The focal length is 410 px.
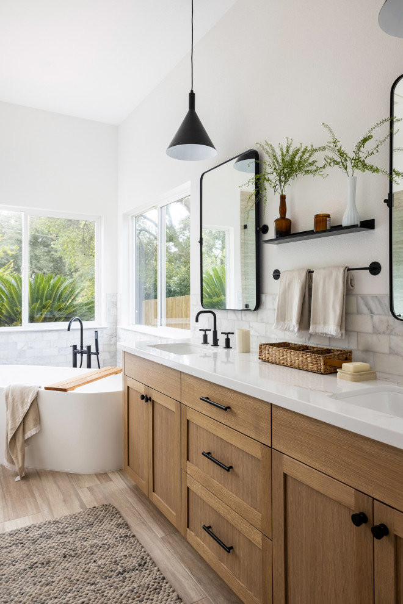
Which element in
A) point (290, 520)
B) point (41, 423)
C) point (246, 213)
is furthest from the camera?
point (41, 423)

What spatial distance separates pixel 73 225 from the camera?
4.47m

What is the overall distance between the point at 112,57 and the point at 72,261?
80.1 inches

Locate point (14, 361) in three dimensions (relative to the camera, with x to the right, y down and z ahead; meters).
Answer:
(-1.85, 0.59, 4.04)

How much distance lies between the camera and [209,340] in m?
2.84

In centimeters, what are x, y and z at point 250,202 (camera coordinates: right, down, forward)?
(29, -59, 241)

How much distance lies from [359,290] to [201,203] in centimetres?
150

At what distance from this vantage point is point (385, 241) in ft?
5.42

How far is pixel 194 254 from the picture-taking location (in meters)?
3.09

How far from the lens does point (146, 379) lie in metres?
2.34

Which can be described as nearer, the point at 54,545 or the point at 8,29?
the point at 54,545

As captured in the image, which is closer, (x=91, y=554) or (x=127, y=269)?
(x=91, y=554)

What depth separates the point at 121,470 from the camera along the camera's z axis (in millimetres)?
2908

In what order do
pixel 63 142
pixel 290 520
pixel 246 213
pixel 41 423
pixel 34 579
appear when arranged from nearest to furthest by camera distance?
pixel 290 520 < pixel 34 579 < pixel 246 213 < pixel 41 423 < pixel 63 142

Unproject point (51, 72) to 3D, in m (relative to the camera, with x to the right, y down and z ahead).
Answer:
(-1.28, -1.96, 3.49)

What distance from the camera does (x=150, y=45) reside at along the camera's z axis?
3086mm

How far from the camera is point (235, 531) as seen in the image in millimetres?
1565

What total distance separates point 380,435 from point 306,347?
3.10 feet

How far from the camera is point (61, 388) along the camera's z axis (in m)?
2.85

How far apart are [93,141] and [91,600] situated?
4.15 metres

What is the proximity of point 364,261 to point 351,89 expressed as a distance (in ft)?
2.49

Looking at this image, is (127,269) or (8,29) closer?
(8,29)

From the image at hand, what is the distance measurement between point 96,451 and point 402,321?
219cm
